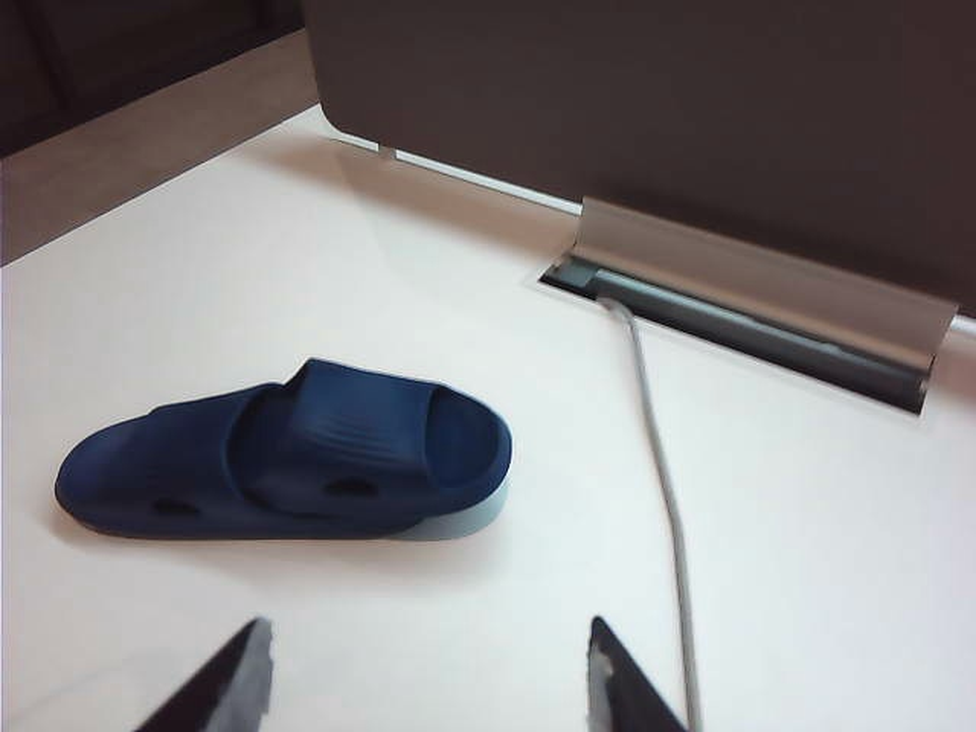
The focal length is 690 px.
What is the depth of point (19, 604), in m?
0.472
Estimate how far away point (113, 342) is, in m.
0.675
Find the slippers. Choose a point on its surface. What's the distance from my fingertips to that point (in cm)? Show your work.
Where the fingertips would meet: pixel (431, 633), depth ≈ 9.6 cm
Slippers: pixel (288, 456), depth ≈ 44.7 cm
Forward = object depth − fingertip depth = 44.7 − 9.6 = 35.1 cm
Right of the fingertips ≈ -12.5 cm
Down from the fingertips ≈ 2.3 cm
Total distance = √(forward² + right² + down²) = √(35.1² + (-12.5)² + 2.3²) = 37.3 cm
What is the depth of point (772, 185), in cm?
66.1
